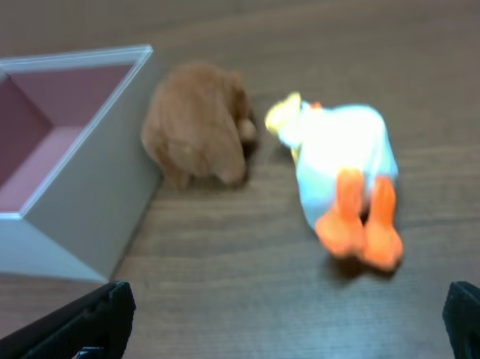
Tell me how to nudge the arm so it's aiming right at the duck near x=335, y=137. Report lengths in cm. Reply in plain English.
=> Shift it 3.3 cm right and 0.7 cm up.
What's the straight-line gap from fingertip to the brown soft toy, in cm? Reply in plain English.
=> About 19.7 cm from the brown soft toy.
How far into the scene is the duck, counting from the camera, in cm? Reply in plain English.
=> Around 21.9 cm.
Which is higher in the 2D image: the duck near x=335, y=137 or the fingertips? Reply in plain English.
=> In the 2D image, the duck near x=335, y=137 appears higher than the fingertips.
